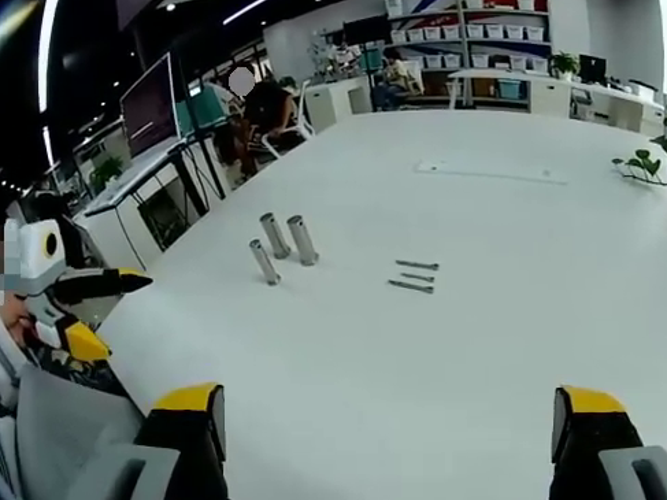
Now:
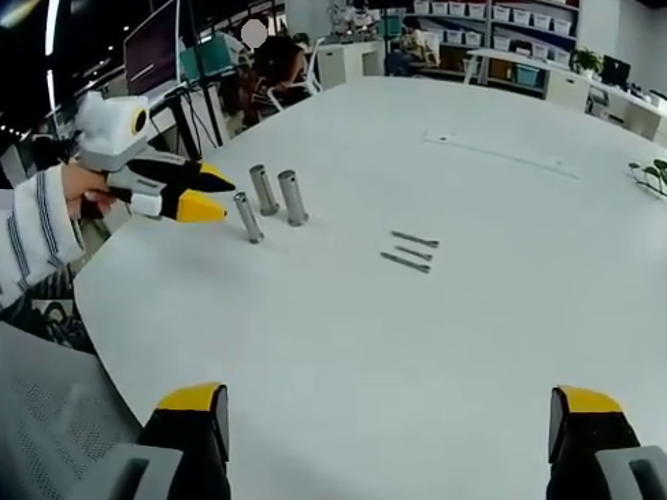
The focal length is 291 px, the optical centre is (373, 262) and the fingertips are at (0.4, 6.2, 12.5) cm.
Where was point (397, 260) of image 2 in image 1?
[403, 286]
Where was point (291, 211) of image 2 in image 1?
[302, 253]
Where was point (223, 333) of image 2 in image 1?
[252, 366]
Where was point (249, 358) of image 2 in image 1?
[271, 388]
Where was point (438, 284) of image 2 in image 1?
[442, 303]
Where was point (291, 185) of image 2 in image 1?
[299, 229]
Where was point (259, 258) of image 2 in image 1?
[277, 298]
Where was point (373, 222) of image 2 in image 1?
[377, 254]
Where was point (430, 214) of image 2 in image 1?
[429, 240]
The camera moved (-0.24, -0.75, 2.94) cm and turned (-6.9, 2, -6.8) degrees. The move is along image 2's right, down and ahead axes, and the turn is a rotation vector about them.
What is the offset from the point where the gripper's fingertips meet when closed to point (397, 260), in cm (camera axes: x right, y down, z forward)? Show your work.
In image 1: (403, 286)
Lens distortion: small
With the camera's turn undone = (403, 286) rotated by (6.9, -2, 6.8) degrees = (392, 254)
Shift in y = 254 - 260 = -6 px, too small to triangulate
Depth by eye ≈ 28.8 cm
Right of the camera = (x - centre x) · depth / focal length = (397 - 373) · 28.8 / 291 = 2.4 cm
Down from the camera = (y - centre y) · depth / focal length = (260 - 262) · 28.8 / 291 = -0.2 cm
Offset = (right, down, depth) - fingertips = (2.4, -0.2, 28.8) - (0.4, 6.2, 12.5) = (2.0, -6.4, 16.3) cm
If I closed now, would that point be between the fingertips? no
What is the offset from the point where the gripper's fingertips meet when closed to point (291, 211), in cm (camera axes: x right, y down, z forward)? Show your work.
In image 1: (302, 253)
Lens distortion: small
With the camera's turn undone = (302, 253) rotated by (6.9, -2, 6.8) degrees = (294, 208)
Shift in x = 294 - 291 = 3 px, too small to triangulate
Depth by eye ≈ 32.7 cm
Right of the camera ≈ -9.6 cm
Down from the camera ≈ -6.0 cm
Offset = (right, down, depth) - fingertips = (-9.6, -6.0, 32.7) - (0.4, 6.2, 12.5) = (-10.0, -12.2, 20.2) cm
If I closed now, would that point be between the fingertips? no
